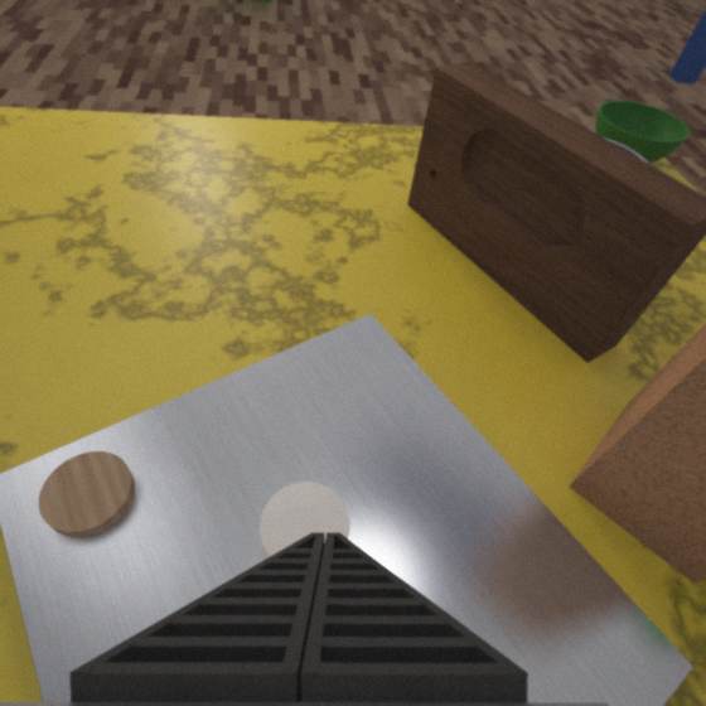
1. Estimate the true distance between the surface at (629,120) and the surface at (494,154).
275 millimetres.
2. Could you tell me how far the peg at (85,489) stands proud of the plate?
7 millimetres.
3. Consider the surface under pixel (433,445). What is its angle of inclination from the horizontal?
0°.
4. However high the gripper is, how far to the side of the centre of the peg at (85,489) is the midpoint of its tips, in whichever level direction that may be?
103 millimetres.
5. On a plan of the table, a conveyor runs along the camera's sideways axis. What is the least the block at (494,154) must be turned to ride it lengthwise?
57°.
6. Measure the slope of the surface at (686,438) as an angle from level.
90°.
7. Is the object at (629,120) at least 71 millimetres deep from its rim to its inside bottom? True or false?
False.
